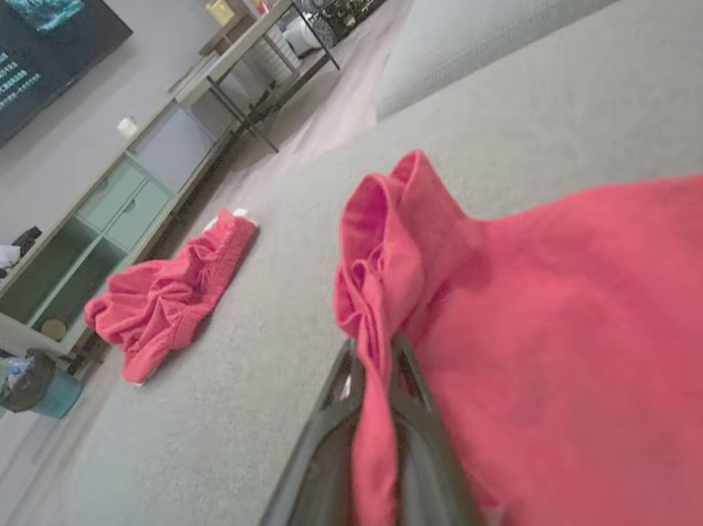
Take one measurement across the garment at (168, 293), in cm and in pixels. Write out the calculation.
Actual size ~ 18.3 cm
Opposite edges: (111, 342), (253, 223)
Size in the image = sqrt((253 - 111)**2 + (342 - 223)**2) = 185 px
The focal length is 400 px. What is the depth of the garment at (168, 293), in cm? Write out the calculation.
Distance = focal length * actual size / size in the image = 400 * 18.3 / 185 = 39.6 cm
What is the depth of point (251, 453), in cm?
23.6
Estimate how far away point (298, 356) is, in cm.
25.0
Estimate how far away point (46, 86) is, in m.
2.014
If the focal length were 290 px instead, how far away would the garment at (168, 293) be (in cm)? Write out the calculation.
Distance = focal length * actual size / size in the image = 290 * 18.3 / 185 = 28.7 cm
